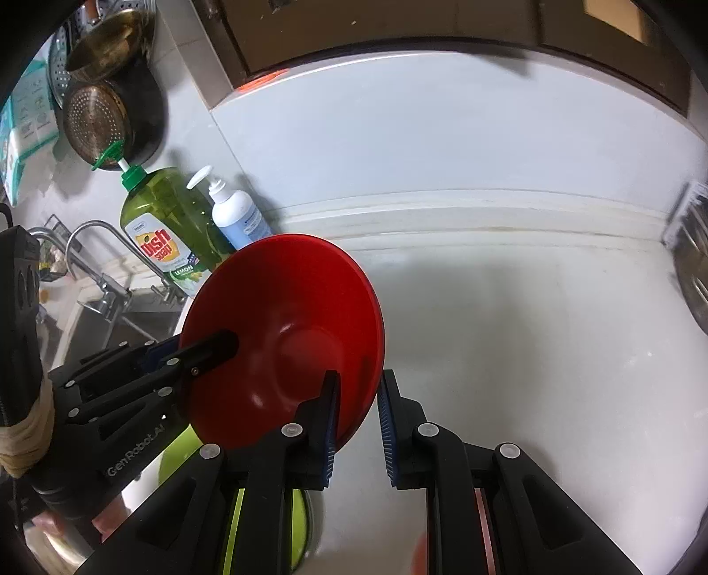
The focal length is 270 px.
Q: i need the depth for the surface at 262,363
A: approx. 142 millimetres
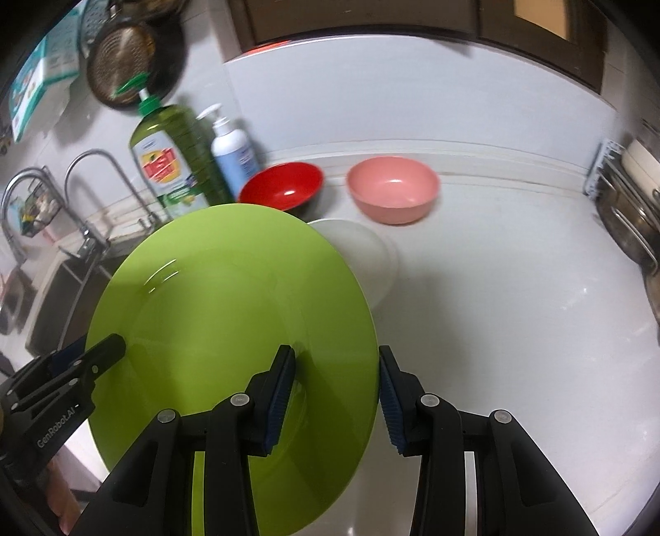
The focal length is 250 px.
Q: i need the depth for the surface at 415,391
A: approx. 81 millimetres
